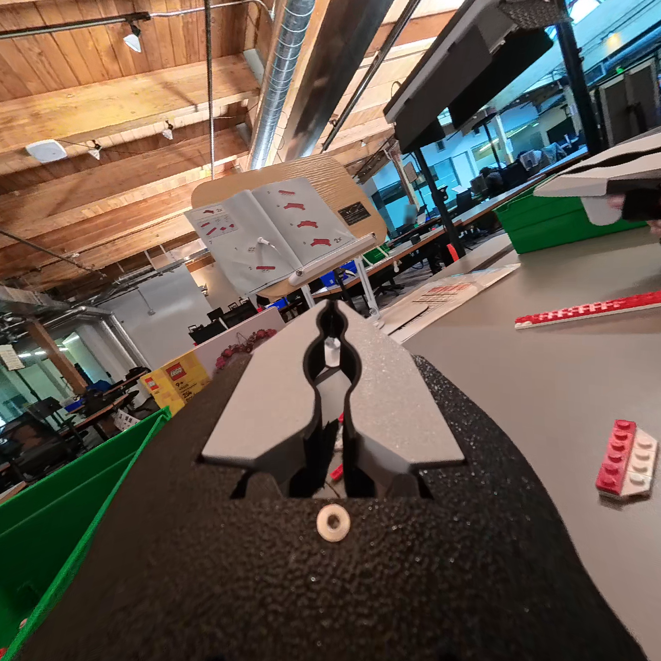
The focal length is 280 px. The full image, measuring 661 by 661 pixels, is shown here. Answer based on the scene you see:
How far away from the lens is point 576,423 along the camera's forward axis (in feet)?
0.571

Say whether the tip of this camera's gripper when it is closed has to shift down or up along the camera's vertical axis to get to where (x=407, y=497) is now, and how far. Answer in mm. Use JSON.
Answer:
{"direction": "down", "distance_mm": 49}

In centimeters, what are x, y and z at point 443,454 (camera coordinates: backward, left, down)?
(-6.5, -2.7, 2.9)

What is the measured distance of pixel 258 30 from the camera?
2936 millimetres

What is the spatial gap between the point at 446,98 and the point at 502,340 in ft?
1.712

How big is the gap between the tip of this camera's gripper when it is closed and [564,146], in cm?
705.8

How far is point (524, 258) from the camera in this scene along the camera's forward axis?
0.514 metres

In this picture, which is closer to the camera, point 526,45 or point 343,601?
point 343,601

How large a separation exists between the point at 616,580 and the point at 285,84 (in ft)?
11.878

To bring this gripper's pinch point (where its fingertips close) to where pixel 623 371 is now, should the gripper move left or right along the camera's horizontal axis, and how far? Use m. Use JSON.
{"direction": "right", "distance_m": 0.202}

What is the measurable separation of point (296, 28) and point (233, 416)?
3152mm

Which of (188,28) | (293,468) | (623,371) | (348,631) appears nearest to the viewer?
(348,631)

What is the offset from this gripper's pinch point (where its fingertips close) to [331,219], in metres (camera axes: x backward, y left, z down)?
(-0.385, -0.002, -0.200)

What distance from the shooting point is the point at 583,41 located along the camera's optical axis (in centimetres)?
472.3

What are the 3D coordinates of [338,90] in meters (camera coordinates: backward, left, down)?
(-2.947, -0.086, -2.552)

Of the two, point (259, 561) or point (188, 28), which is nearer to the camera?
point (259, 561)

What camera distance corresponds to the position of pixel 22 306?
4.367 metres

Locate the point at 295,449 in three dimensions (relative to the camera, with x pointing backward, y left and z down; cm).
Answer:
(-6.9, 0.9, 3.0)

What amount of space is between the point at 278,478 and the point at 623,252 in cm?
49.5

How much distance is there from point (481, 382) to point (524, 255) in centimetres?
41.1

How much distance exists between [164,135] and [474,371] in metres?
4.584

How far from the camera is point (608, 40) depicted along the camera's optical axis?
458.3cm

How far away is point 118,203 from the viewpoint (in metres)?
4.579

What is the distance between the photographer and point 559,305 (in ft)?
1.009

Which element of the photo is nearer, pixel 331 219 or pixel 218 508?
pixel 218 508

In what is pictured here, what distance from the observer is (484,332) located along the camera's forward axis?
0.337 meters

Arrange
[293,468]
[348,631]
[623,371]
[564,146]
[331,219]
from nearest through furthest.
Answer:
[348,631]
[293,468]
[623,371]
[331,219]
[564,146]
